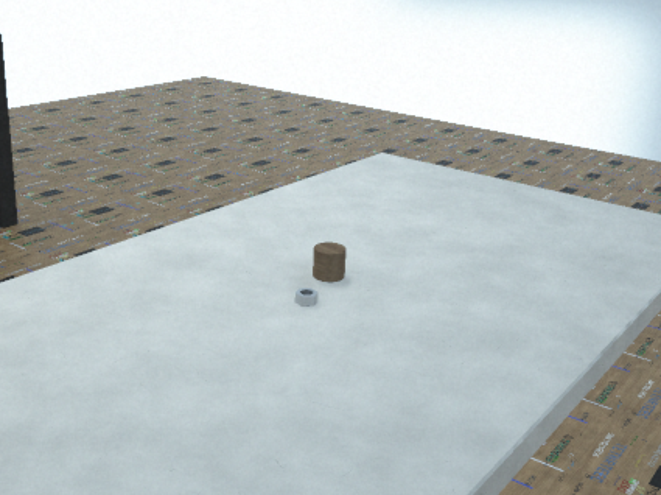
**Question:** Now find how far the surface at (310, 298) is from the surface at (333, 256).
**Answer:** about 7 centimeters

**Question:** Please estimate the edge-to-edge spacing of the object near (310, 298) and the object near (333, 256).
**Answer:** about 4 centimeters

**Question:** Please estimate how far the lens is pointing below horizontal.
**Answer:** about 21°

